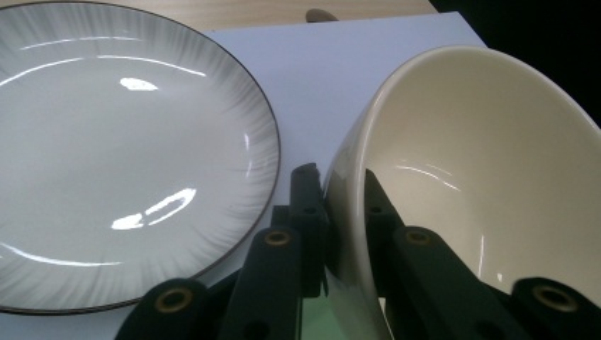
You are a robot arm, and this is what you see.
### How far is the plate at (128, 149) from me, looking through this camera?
~7.2 inches

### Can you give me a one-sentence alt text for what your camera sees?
Black gripper fingers close around an object's rim, with shiny tableware resting on a pale surface.

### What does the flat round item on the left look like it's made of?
Glazed ceramic or porcelain

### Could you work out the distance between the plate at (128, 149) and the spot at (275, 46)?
~6.2 inches

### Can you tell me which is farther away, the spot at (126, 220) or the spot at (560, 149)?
The spot at (126, 220)

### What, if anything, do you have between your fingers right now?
My fingers are on either side of the rim of a cream bowl, seemingly gripping it.

